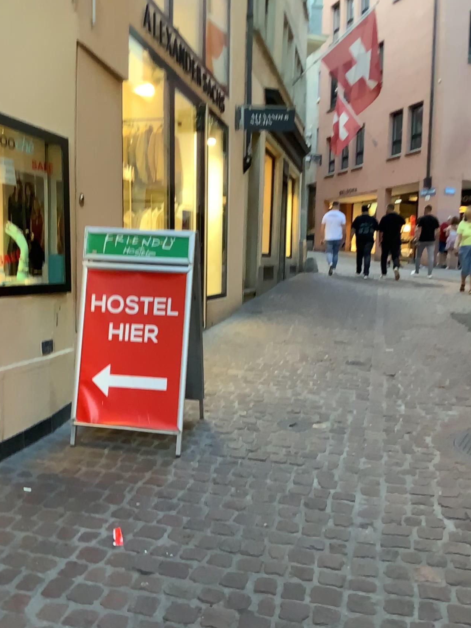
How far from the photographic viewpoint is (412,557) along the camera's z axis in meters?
2.14

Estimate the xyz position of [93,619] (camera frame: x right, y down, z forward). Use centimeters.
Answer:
(-43, 92, 179)

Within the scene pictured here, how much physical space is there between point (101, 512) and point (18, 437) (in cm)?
90

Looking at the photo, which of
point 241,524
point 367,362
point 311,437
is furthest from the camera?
point 367,362

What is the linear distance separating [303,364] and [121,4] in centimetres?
296

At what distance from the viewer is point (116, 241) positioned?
10.7 ft

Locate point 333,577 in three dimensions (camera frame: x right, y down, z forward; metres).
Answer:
(0.34, 0.90, 2.03)

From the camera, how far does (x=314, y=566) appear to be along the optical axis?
2091mm

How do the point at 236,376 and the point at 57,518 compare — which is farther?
the point at 236,376

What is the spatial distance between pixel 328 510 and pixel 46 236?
2162mm

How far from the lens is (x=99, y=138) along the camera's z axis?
3788 millimetres

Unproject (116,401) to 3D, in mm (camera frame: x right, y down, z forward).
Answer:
(-642, 469, 3202)

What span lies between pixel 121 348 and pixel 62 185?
1087 millimetres

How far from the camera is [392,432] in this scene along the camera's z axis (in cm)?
342

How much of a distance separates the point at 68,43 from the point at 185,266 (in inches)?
58.6

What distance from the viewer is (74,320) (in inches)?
141

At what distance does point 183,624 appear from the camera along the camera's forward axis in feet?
5.84

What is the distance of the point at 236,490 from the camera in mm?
2675

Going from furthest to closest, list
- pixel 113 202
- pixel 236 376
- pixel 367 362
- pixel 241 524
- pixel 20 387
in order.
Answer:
1. pixel 367 362
2. pixel 236 376
3. pixel 113 202
4. pixel 20 387
5. pixel 241 524

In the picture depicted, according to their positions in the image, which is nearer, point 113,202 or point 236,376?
point 113,202

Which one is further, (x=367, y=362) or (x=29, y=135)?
(x=367, y=362)

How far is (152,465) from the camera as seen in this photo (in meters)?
2.93

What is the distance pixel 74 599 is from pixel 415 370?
11.4 ft
